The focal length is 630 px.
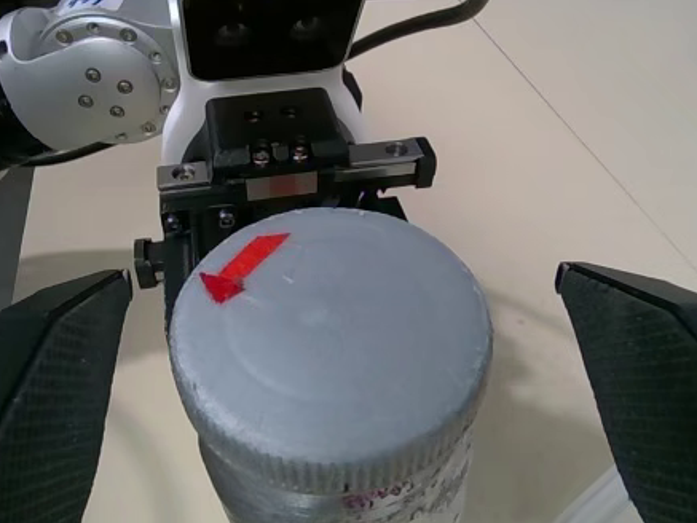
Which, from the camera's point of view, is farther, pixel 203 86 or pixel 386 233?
pixel 203 86

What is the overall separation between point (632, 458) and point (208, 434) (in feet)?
0.183

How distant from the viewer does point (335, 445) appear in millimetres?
75

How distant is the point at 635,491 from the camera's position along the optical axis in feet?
0.286

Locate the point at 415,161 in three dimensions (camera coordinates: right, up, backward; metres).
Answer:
(0.018, 0.027, -0.172)

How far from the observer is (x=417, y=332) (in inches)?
3.41

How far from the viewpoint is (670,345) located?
7.7 centimetres

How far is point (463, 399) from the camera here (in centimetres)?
8.3

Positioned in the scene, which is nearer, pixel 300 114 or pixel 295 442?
pixel 295 442

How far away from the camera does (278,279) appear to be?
3.56 inches

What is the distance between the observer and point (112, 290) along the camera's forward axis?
8.6cm

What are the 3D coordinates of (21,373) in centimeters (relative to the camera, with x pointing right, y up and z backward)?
(-3.4, -1.2, -6.3)

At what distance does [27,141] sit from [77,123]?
24 millimetres

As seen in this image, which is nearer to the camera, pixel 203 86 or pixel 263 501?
pixel 263 501

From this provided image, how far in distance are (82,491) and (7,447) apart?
0.022 meters

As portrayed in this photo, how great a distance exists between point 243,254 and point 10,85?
17.6 cm

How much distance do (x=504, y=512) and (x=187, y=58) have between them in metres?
0.230

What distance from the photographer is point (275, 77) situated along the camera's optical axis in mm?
172

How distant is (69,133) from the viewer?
0.238 meters

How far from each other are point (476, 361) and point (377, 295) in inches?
0.63

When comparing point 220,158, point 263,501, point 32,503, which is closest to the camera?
point 32,503

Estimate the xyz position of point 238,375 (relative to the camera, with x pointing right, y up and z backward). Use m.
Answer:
(-0.014, -0.015, -0.080)

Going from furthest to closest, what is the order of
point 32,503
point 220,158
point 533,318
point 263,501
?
point 533,318, point 220,158, point 263,501, point 32,503
